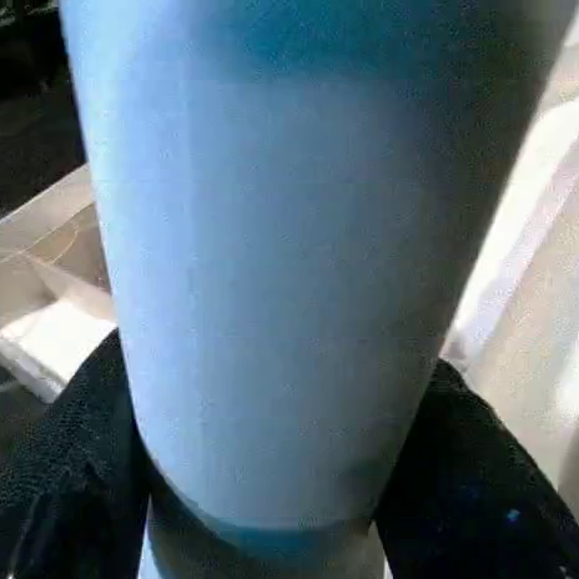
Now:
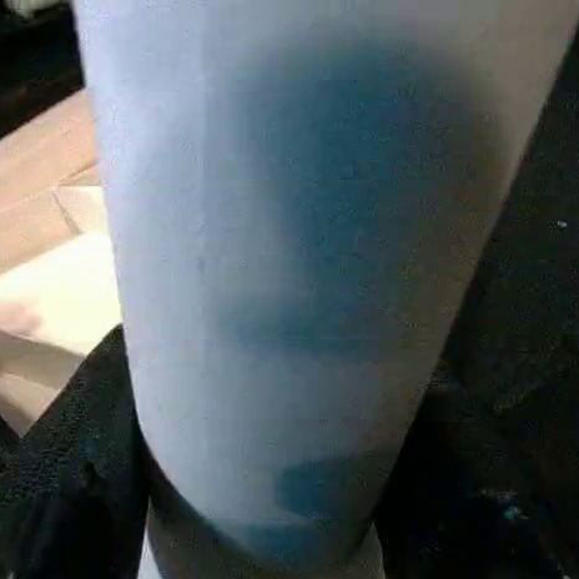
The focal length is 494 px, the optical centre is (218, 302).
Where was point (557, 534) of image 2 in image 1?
on the gripper
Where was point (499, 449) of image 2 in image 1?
on the gripper
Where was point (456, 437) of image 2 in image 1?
on the gripper
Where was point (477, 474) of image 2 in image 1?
on the gripper
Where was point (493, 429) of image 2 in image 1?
on the gripper
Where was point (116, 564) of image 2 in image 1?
on the gripper
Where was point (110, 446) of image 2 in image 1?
on the gripper
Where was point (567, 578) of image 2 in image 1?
on the gripper
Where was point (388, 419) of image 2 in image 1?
on the gripper
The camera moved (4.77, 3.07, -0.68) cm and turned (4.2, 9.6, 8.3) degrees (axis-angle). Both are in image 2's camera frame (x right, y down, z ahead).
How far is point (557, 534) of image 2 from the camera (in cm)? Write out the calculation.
Same point in image 1: it moves with the camera, so can't triangulate
Estimated depth ≈ 5.6 cm
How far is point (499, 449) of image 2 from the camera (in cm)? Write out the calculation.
Same point in image 1: it moves with the camera, so can't triangulate
Estimated depth ≈ 6.5 cm
